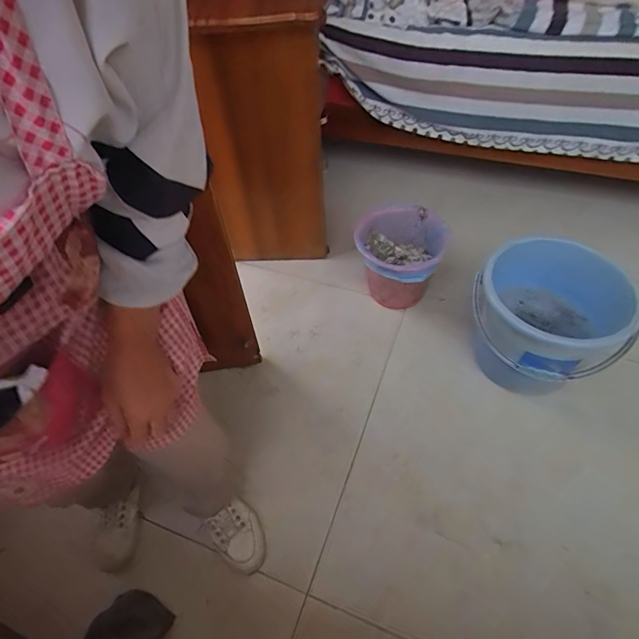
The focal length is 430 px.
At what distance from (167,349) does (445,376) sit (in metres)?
0.81

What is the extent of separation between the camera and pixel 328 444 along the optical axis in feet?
3.43

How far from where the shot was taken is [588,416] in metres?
1.22

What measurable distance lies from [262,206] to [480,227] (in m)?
0.92

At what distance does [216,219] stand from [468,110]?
2.715ft

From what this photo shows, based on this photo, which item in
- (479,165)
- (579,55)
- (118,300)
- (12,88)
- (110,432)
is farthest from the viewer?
(479,165)

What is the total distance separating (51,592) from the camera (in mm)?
893

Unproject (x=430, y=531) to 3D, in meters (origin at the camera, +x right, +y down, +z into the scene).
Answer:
(0.232, 0.444, 0.896)

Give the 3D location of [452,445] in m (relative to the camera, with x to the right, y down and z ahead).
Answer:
(0.312, 0.295, 1.000)

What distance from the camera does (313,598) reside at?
0.85 meters

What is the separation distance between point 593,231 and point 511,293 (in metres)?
0.66

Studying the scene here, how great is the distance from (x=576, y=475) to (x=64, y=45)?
1212mm

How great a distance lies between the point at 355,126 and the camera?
151.6cm

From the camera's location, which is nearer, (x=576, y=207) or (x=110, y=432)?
(x=110, y=432)

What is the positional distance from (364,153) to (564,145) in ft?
2.20

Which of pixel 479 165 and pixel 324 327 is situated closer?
pixel 324 327

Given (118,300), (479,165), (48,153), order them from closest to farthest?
(48,153)
(118,300)
(479,165)

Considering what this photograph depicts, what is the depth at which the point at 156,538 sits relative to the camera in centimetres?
93.3

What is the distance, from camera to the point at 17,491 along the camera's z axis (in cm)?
54.9

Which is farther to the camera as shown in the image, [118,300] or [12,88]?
[118,300]

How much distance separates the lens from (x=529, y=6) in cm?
126.9

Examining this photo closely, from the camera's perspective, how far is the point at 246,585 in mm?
872

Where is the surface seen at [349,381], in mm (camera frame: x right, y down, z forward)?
(82, 168, 1160)
